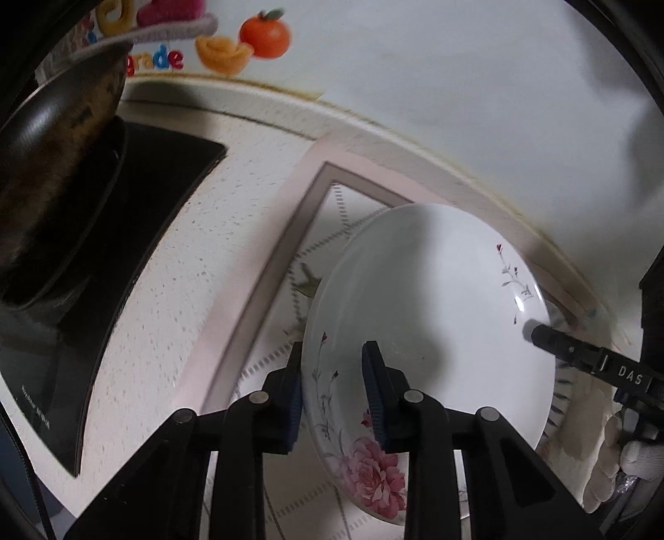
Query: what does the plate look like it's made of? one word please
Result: ceramic
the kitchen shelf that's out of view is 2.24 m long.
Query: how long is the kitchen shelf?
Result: the kitchen shelf is 2.24 m long.
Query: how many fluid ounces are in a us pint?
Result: there are 16 us fluid ounces in a us pint.
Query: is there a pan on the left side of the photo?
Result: yes, there's a dark pan over on the left.
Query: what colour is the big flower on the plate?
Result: the big flower is pink.
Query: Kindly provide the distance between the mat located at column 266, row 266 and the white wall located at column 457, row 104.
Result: Around 9.1 inches, point to point.
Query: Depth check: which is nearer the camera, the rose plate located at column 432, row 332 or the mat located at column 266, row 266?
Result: the rose plate
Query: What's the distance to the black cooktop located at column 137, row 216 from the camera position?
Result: 7.3 inches, roughly.
